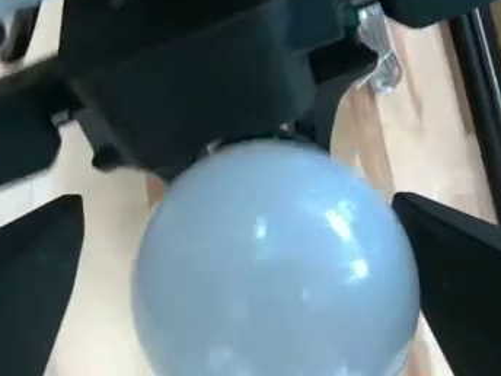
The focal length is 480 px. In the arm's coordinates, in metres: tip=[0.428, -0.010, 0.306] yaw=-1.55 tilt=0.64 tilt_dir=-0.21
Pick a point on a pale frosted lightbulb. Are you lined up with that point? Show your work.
Pale frosted lightbulb: at (275, 261)
Where the gripper would land if it went straight down: (253, 217)
Error right in the picture ≈ -0.001 m
Error up in the picture ≈ -0.010 m
Picture right, in the arm's axes = (cos(yaw), sin(yaw)) = (cos(-1.55), sin(-1.55)) = (0.021, -1.000)
Picture up, in the arm's axes = (-sin(yaw), cos(yaw)) = (1.000, 0.021)
Move = error right * picture right + error up * picture up = -0.001 * (0.021, -1.000) + (-0.010) * (1.000, 0.021) = (-0.010, 0.001) m
Target = tip + move = (0.428, -0.010) + (-0.010, 0.001) = (0.418, -0.009) m
Distance to move = sqrt((-0.010)^2 + 0.001^2) = 0.010 m
Lined up (within 0.02 m)? 0.010 < 0.02, so yes
